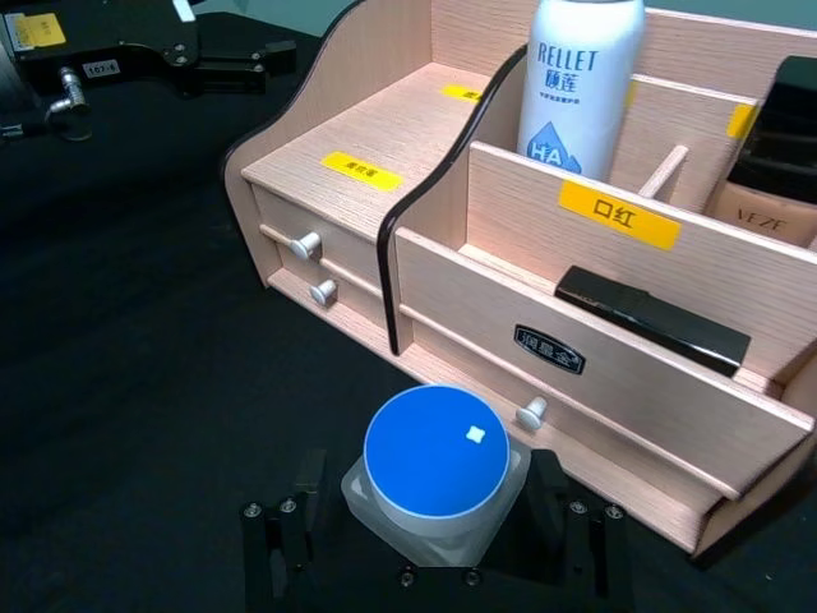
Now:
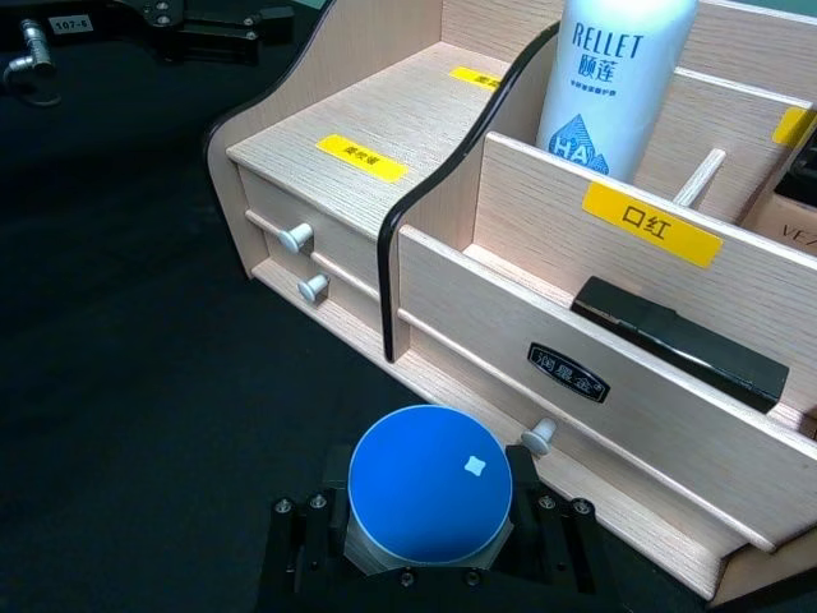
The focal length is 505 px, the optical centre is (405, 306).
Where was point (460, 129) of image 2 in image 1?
[449, 141]
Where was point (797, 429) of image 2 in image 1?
[761, 392]
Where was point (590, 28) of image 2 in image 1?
[551, 47]
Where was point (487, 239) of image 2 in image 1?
[478, 238]
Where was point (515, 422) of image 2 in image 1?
[510, 402]
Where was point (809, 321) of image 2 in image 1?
[762, 292]
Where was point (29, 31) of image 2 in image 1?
[67, 77]
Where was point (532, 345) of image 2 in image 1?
[517, 326]
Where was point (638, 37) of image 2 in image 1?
[593, 52]
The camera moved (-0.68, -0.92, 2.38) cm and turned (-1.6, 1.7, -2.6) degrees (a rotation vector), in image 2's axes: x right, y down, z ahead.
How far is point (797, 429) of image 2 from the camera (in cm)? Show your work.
Same point in image 1: (761, 392)
Lens distortion: small
With the camera's turn undone = (761, 392) rotated by (1.6, -1.7, 2.6) degrees = (734, 391)
Shift in x = 734 - 797 = -63 px
Pixels from centre = 734 - 405 = 329 px
Depth = (focal length * move right - pixels from centre * move ahead) / shift = (505 * (-0.68) - 329 * 2.38) / (-63) = (-343.4 - 783.02) / (-63) = -1126.42 / (-63) = 17.9 cm
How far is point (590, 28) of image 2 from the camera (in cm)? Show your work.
Same point in image 1: (551, 47)
Lens distortion: small
With the camera's turn undone = (551, 47) rotated by (1.6, -1.7, 2.6) degrees = (549, 38)
Shift in x = 549 - 590 = -41 px
Pixels from centre = 549 - 405 = 144 px
Depth = (focal length * move right - pixels from centre * move ahead) / shift = (505 * (-0.68) - 144 * 2.38) / (-41) = (-343.4 - 342.72) / (-41) = -686.12 / (-41) = 16.7 cm
